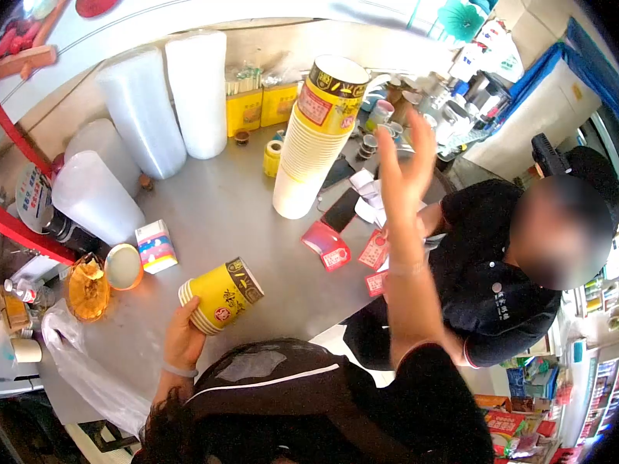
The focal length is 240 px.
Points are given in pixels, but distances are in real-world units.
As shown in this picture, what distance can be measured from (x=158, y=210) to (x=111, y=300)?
0.376 metres

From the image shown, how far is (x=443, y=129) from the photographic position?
0.907 m

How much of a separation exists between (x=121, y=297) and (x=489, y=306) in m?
0.978

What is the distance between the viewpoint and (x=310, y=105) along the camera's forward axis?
0.336m

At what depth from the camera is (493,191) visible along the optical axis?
47.5 cm

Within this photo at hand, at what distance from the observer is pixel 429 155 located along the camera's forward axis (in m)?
0.265

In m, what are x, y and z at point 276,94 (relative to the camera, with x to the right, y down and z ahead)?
(-0.102, -0.449, 0.676)

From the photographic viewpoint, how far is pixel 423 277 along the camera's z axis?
306 mm

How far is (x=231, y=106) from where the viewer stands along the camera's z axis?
62.1 centimetres

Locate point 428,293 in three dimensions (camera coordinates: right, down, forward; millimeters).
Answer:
(175, 89, 308)

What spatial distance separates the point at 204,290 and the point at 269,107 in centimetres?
62.9

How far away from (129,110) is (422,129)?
633 millimetres

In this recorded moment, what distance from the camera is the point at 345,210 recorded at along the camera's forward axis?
0.732 m

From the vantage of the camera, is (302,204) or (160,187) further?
(160,187)

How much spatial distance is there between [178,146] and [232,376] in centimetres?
64.8

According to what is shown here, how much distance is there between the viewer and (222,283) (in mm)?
377

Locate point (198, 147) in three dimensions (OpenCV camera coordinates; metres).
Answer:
(-0.350, -0.270, 0.663)

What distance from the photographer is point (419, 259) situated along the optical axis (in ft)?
0.990

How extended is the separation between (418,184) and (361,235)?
1.433ft
